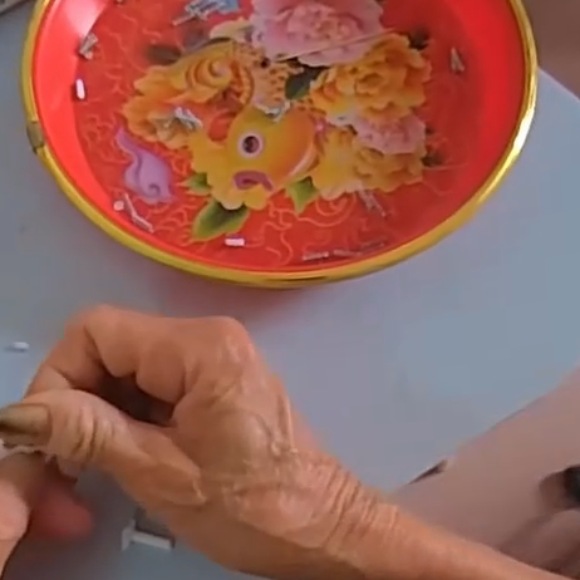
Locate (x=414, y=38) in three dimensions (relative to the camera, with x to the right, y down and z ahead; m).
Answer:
(0.060, -0.121, 0.382)

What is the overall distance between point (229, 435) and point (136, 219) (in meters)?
0.136

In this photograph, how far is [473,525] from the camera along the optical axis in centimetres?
98.2

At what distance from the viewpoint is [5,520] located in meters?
0.229

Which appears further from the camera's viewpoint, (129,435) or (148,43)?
(148,43)

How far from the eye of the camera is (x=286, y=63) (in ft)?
1.230

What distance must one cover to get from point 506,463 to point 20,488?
873 mm

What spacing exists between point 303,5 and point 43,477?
0.851 ft

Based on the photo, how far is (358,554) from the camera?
0.236 metres

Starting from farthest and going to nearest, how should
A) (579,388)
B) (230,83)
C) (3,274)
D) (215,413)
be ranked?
(579,388) → (230,83) → (3,274) → (215,413)

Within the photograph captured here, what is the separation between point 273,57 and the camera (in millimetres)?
376

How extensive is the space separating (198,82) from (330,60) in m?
0.064

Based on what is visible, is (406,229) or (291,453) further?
(406,229)

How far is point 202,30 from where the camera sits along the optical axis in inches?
15.06

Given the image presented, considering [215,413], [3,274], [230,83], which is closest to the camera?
[215,413]

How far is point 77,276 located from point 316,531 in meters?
0.160

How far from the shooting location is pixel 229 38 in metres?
0.381

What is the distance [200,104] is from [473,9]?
0.138 meters

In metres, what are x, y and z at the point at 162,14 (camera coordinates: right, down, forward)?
(-0.063, -0.135, 0.386)

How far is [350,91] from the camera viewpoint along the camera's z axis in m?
0.369

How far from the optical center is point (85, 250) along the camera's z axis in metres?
0.334

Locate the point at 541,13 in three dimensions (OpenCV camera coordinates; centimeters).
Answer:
(48.2, -52.8, 152.3)

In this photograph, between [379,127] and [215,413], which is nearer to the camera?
[215,413]
